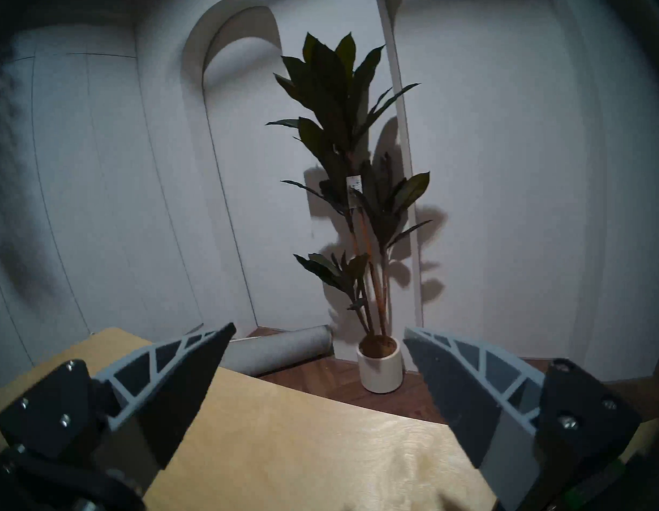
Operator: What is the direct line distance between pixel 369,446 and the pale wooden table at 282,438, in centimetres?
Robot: 10.4 cm
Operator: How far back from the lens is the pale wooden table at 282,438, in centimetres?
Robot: 29.1 cm
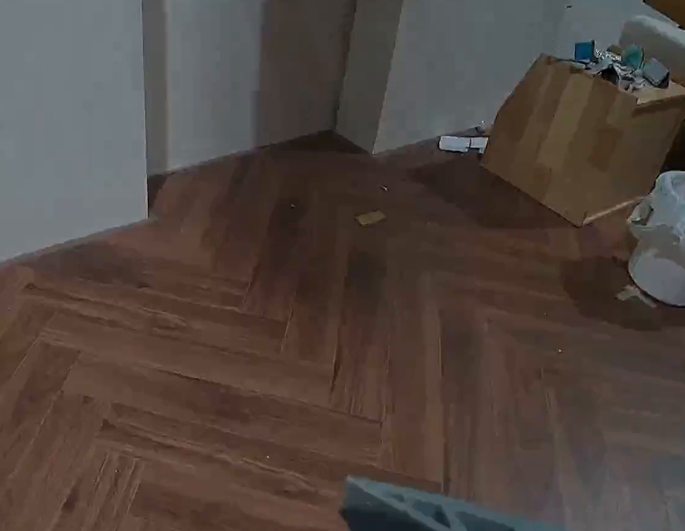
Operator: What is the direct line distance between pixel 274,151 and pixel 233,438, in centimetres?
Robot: 111.8 cm
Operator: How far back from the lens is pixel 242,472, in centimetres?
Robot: 98.6 cm
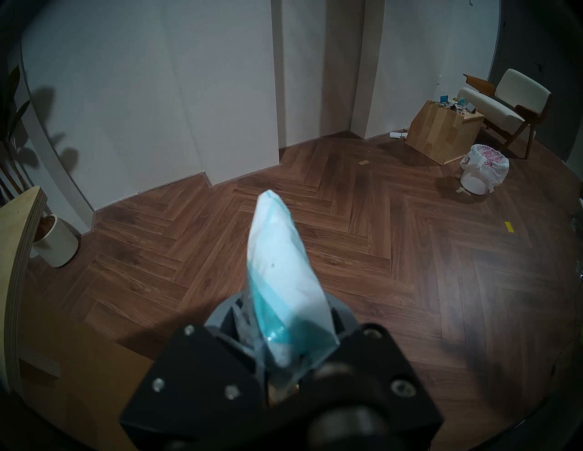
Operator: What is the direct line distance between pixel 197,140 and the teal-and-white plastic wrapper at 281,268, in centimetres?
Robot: 129.7 cm
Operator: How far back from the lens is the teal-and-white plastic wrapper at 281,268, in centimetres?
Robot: 8.5 cm
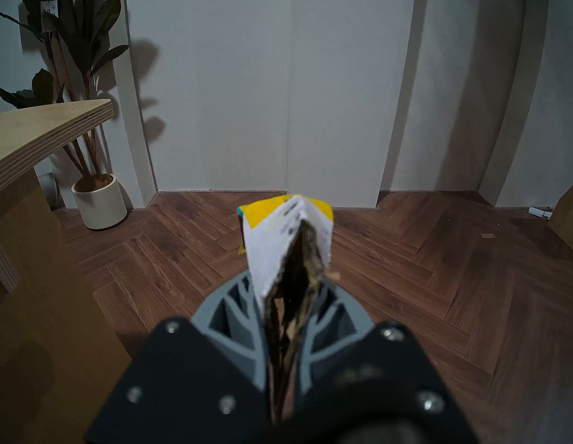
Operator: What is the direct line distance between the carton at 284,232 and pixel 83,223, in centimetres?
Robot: 161.1 cm
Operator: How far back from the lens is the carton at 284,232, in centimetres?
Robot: 8.5 cm
